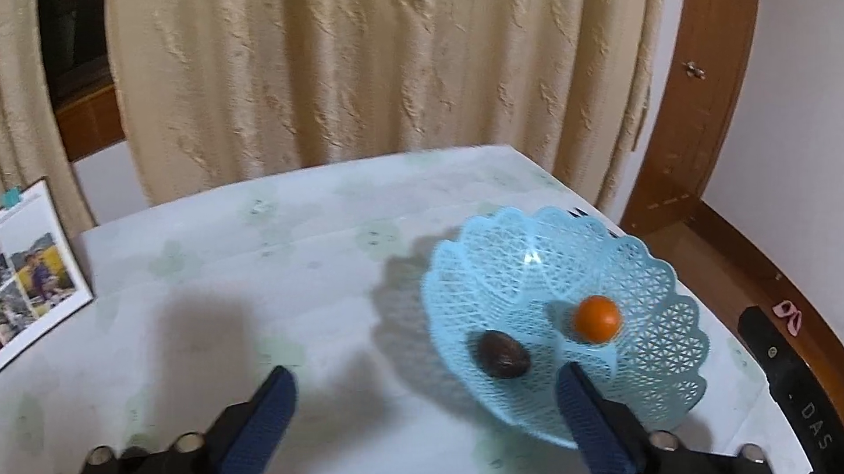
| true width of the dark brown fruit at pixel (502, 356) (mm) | 35 |
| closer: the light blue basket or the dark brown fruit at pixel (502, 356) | dark brown fruit |
